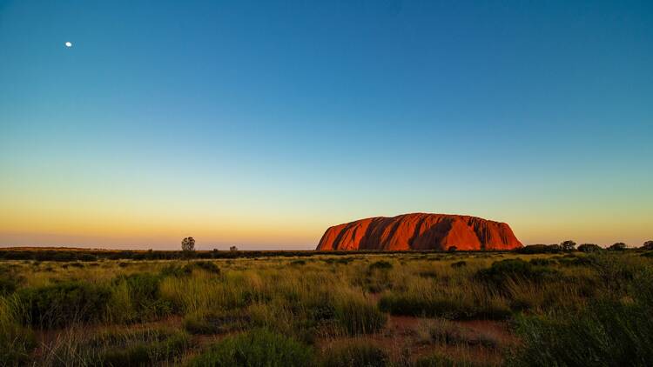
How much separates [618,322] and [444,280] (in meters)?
10.8

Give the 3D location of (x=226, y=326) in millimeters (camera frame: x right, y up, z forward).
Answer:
(-1901, -2732, 6297)

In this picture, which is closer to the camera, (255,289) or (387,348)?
(387,348)

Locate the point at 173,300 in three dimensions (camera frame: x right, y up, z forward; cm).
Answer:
(-410, -314, 886)

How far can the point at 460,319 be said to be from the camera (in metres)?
7.09

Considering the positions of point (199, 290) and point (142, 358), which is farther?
point (199, 290)

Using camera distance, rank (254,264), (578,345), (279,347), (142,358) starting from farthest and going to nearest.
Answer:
(254,264)
(142,358)
(279,347)
(578,345)

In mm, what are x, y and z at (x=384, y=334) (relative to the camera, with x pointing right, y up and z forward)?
(1006, -2625, 5738)

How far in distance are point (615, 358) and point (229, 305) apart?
8.04m

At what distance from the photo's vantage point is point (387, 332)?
5879 millimetres

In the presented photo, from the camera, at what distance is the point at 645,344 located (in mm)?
2113

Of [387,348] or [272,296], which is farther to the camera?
[272,296]

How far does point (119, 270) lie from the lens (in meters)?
19.0

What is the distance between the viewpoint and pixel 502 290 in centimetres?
938

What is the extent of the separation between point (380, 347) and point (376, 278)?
991cm

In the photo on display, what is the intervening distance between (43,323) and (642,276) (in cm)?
978

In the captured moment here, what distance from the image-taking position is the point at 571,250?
162ft

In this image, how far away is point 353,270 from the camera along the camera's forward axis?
60.7ft

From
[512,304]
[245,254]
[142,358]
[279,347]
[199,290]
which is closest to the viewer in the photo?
[279,347]

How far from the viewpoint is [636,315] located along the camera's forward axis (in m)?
2.42

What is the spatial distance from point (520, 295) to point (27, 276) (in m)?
19.7

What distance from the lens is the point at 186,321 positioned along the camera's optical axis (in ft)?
21.4

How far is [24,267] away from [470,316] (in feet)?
103
